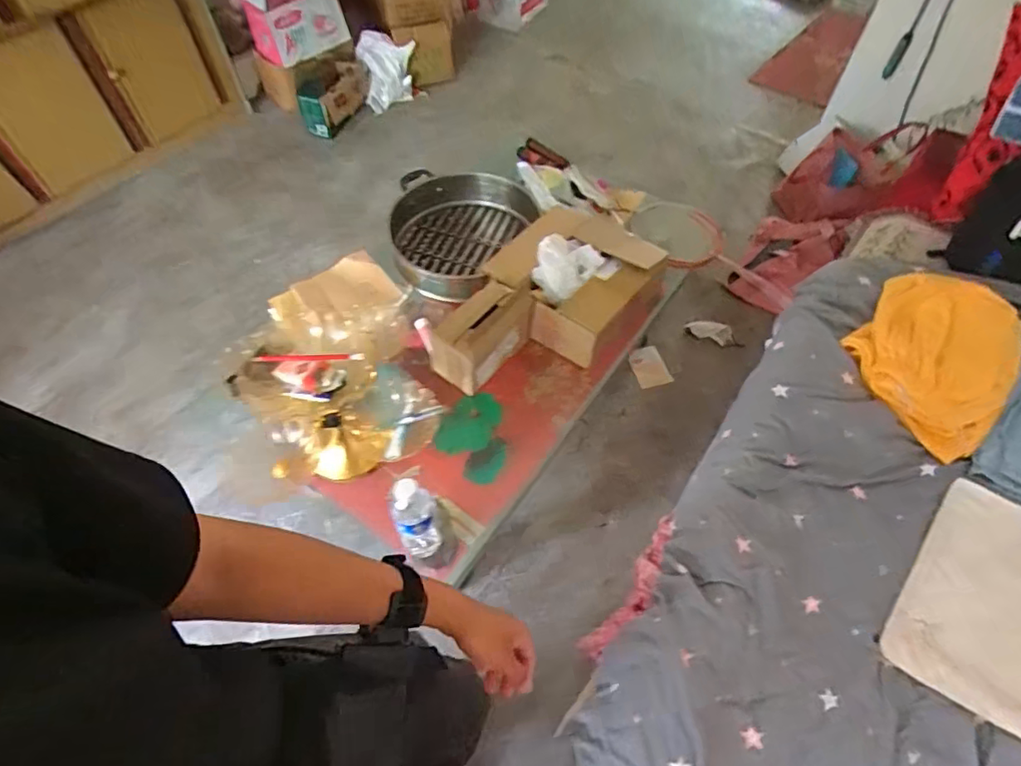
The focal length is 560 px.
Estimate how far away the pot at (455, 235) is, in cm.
140.5
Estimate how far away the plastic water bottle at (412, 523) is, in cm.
92.3
